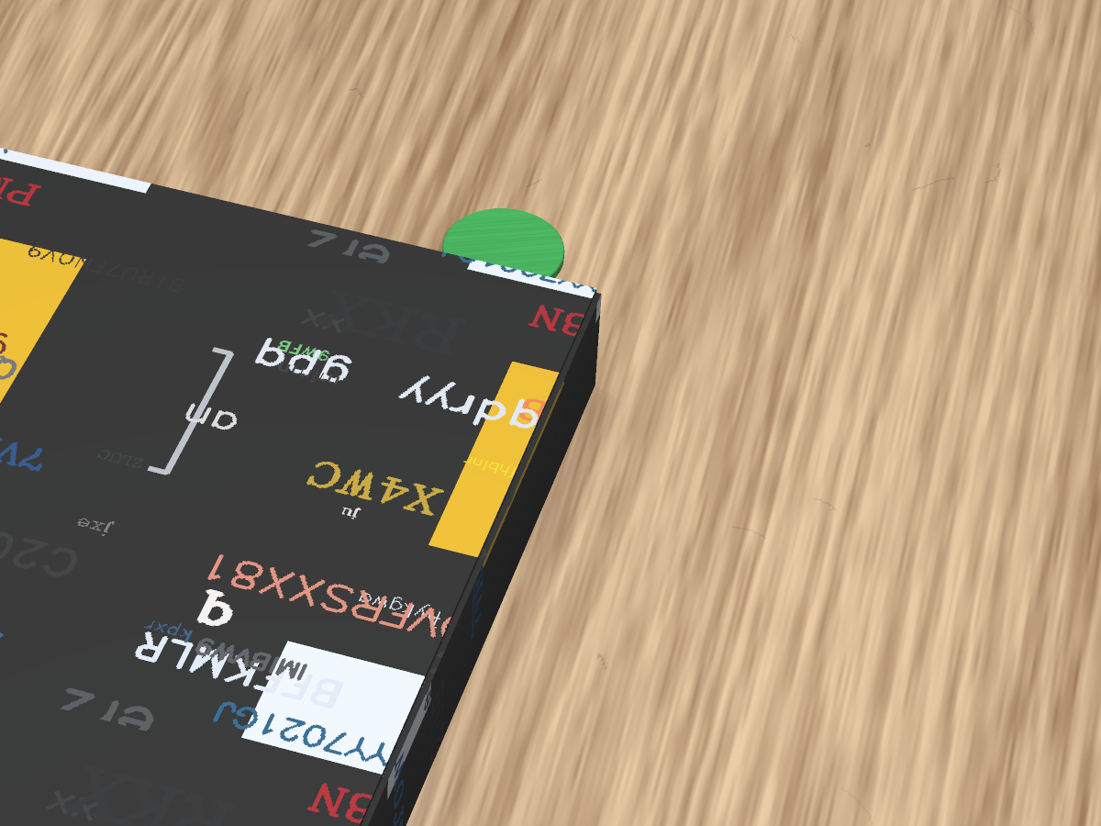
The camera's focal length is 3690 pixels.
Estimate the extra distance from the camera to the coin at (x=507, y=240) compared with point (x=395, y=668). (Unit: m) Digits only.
0.105
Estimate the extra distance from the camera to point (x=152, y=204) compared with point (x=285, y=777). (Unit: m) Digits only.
0.093
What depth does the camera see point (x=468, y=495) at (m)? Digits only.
0.606
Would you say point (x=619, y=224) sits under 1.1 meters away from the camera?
yep
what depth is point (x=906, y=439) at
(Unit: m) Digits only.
0.653
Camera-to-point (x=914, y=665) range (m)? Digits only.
0.614
